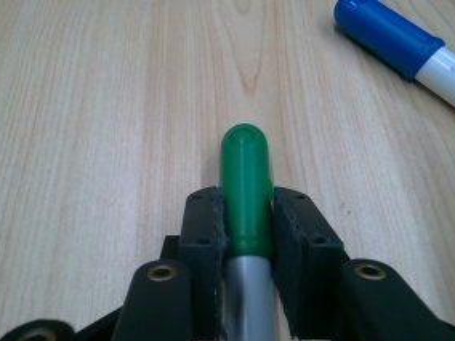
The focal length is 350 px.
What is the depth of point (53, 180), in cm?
12.1
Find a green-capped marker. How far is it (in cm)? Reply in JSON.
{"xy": [247, 192], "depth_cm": 9.3}
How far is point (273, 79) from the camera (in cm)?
14.4
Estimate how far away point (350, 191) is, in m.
0.122
